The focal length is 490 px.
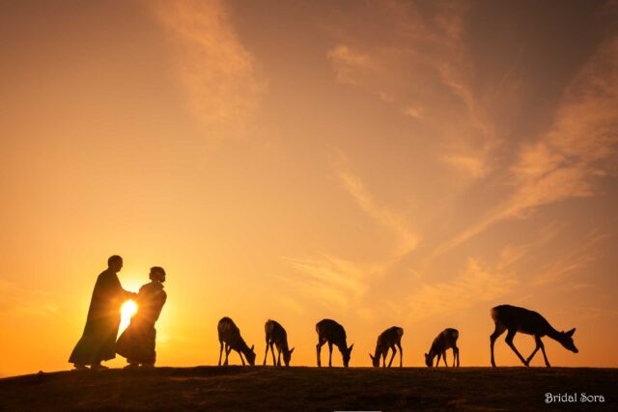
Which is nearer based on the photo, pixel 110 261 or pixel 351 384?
pixel 351 384

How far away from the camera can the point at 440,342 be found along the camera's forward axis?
32969 mm

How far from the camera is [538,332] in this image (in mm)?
22078

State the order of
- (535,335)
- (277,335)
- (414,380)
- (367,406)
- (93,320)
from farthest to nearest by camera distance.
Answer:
(277,335) → (535,335) → (93,320) → (414,380) → (367,406)

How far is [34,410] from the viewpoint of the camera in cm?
1246

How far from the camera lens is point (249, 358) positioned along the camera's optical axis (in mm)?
31734

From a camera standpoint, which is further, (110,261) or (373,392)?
(110,261)

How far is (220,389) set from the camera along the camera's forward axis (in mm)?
13516

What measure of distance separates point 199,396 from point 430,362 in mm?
24777

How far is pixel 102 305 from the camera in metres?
17.4

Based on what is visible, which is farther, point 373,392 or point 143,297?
point 143,297

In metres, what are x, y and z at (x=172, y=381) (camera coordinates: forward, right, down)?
(14.47, -4.00, 5.15)

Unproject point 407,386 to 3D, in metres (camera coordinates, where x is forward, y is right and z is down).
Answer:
(13.62, 2.73, 4.98)

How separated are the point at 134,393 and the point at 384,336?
23.6 metres

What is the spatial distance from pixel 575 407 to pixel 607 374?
4400mm

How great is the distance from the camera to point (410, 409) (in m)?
11.6

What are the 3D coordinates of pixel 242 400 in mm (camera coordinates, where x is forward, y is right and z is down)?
(12391, -1660, 4894)

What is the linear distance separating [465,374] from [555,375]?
2.65 meters

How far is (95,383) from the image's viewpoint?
14.5m

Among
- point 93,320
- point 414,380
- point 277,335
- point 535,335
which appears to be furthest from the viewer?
point 277,335

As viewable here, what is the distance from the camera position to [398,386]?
44.7 ft

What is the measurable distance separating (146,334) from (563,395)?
42.9ft

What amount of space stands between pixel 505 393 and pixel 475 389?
78cm
